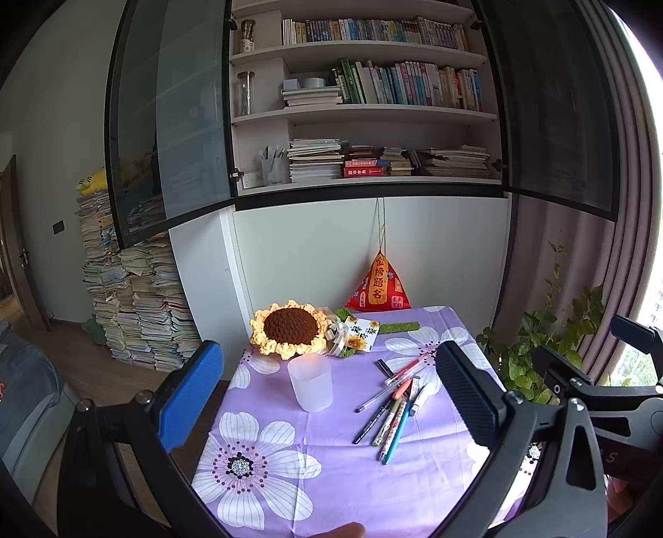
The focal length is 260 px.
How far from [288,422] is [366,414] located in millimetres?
144

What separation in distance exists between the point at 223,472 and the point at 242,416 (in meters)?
0.133

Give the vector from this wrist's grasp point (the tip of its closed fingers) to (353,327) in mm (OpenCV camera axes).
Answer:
(51, 109, 497)

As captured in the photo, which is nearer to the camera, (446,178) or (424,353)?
(424,353)

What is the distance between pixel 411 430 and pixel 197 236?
84.0cm

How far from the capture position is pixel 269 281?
92.6 cm

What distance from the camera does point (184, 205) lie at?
1.788ft

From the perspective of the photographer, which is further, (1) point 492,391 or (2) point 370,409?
(2) point 370,409

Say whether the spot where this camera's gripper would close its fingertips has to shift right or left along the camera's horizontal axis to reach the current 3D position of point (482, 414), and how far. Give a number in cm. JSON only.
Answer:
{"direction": "right", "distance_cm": 5.2}

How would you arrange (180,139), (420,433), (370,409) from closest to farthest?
(420,433), (370,409), (180,139)

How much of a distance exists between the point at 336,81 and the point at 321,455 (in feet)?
3.717

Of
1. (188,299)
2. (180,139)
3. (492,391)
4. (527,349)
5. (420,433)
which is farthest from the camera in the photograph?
(188,299)

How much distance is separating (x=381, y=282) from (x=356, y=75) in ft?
2.616

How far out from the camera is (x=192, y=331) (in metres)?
1.054

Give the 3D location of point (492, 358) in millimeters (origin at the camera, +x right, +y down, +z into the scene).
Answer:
(552, 306, 718)

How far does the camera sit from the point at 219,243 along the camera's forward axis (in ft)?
2.631

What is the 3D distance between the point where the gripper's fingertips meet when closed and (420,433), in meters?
0.366

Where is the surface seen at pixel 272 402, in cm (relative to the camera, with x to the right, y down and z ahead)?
(-12.1, 26.5, 45.0)

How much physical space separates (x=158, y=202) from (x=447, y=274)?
965 mm

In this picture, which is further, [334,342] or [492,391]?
[334,342]

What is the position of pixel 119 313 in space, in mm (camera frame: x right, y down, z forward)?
(-1214, 243, 1048)

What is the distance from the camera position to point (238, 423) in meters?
0.394

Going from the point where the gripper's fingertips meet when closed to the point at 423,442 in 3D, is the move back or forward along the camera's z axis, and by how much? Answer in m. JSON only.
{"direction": "forward", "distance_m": 0.206}

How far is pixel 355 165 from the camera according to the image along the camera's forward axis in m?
0.790

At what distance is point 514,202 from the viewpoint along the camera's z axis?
0.811 m

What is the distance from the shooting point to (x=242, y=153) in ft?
2.714

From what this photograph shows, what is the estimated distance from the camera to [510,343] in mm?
916
